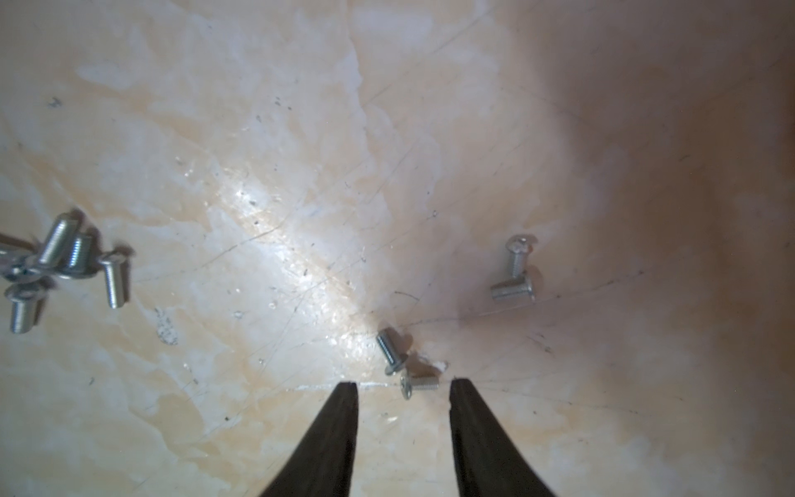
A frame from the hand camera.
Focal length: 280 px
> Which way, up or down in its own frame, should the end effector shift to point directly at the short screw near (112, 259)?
up
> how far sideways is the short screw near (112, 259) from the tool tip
left by 11.2cm
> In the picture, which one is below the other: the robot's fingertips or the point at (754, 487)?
the point at (754, 487)
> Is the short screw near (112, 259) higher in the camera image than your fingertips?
yes
